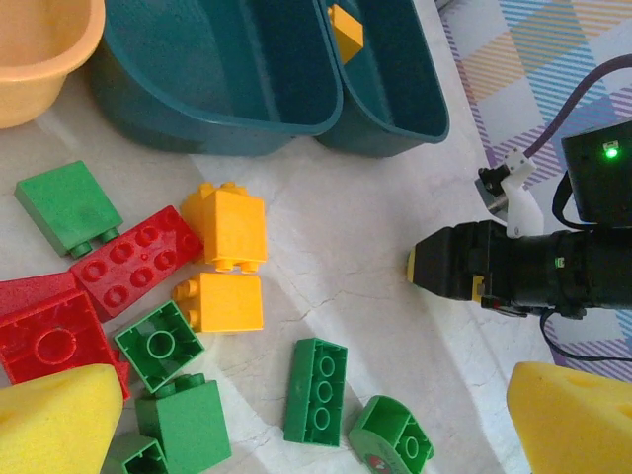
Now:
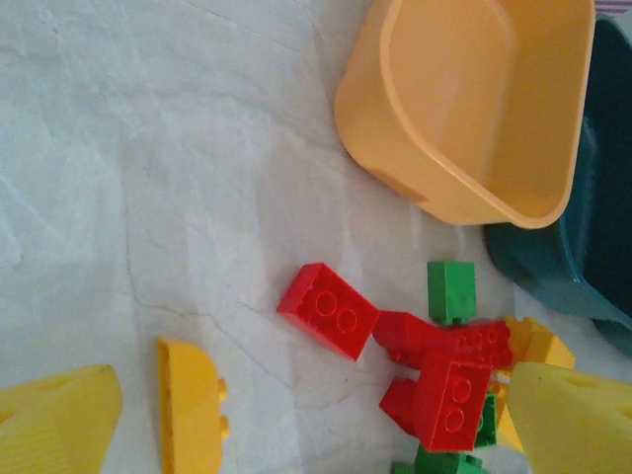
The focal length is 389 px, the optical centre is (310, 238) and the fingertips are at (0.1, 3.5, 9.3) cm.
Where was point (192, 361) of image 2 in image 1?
out of view
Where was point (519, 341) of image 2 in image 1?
[197, 218]
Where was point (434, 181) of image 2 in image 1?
out of view
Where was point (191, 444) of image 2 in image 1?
out of view
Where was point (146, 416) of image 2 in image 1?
out of view
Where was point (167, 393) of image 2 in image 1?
out of view
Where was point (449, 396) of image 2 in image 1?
[35, 362]
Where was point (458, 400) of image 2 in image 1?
[56, 359]
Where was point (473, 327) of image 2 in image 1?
[119, 237]
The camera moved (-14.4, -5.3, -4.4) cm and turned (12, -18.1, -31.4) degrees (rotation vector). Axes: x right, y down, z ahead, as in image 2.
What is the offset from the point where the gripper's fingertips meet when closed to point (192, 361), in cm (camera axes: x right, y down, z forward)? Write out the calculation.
Match in image 1: out of view, so can't triangulate
Estimated depth ≈ 15.7 cm
Right of the camera = (x − centre x) × depth / focal length = (192 − 310) × 15.7 / 389 = -4.8 cm
Down from the camera = (y − centre y) × depth / focal length = (361 − 238) × 15.7 / 389 = 5.0 cm
Offset = (right, down, depth) − fingertips = (-4.8, 5.0, 15.7) − (0.1, 3.5, 9.3) = (-4.9, 1.5, 6.4) cm
Between the fingers? no
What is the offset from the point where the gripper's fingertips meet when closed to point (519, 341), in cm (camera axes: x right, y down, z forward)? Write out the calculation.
Match in image 1: (197, 218)
Lens distortion: small
Corrected for the turn = (197, 218) rotated by (-12, 18.1, 31.4) degrees = (322, 274)
Parallax in x = 322 − 519 = -197 px
Pixels from centre = 322 − 310 = 12 px
Depth = (focal length × move right − pixels from centre × move ahead) / parallax = (389 × (-14.4) − 12 × (-4.4)) / (-197) = (-5601.6 − (-52.8)) / (-197) = -5548.8 / (-197) = 28.2 cm
Right of the camera ≈ 15.4 cm
Down from the camera ≈ 7.5 cm
Offset = (right, down, depth) − fingertips = (15.4, 7.5, 28.2) − (0.1, 3.5, 9.3) = (15.3, 4.0, 18.9) cm
Between the fingers? no
